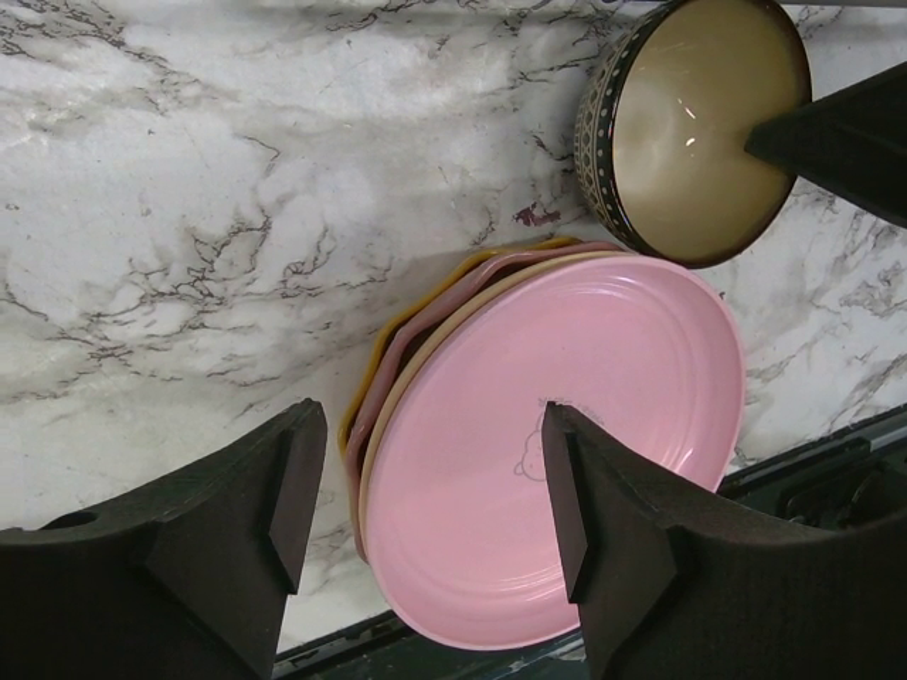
In this photo, which way must the brown bowl located at (703, 70) travel vertically to reach the pink plate located at (621, 339): up or down?
A. down
B. up
A. down
Is the pink plate located at (621, 339) placed to the left of the hand?
A. Yes
B. No
B. No
To line up sideways with the brown bowl located at (703, 70), should the gripper move to the left or to the right?
A. right
B. left
A. right
Is it true that advancing the gripper 37 centimeters would make its fingertips overshoot the brown bowl located at (703, 70)?
A. Yes
B. No
A. Yes
